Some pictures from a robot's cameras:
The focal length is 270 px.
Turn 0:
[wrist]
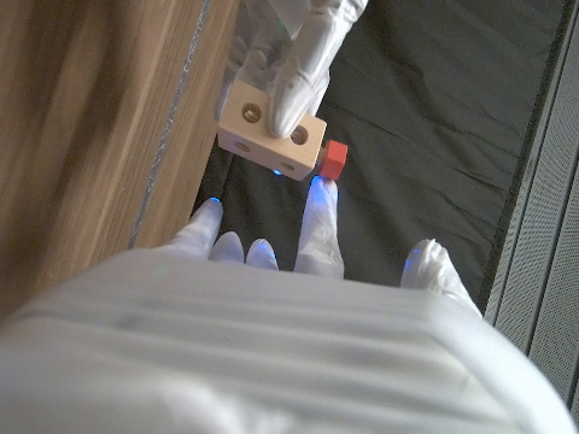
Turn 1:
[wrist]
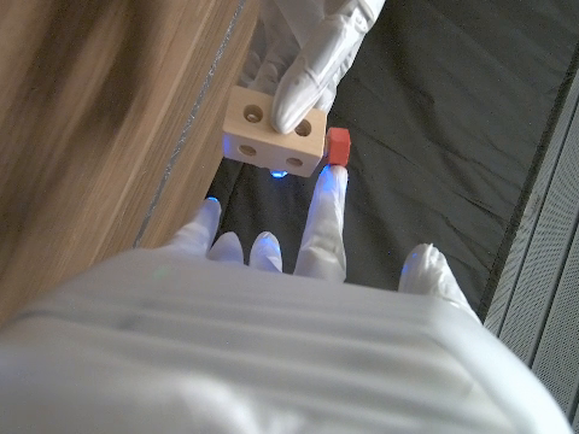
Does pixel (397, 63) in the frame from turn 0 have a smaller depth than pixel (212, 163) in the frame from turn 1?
No
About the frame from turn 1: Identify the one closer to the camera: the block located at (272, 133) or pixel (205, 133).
The block located at (272, 133)
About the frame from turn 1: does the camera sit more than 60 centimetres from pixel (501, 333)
Yes
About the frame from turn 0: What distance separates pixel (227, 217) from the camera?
62.1 centimetres
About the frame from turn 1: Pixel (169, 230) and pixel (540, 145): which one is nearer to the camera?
Pixel (169, 230)
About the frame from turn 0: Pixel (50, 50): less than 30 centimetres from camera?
Yes
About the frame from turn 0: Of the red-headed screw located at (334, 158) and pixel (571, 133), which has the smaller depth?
The red-headed screw located at (334, 158)
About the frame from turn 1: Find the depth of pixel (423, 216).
71.9 centimetres
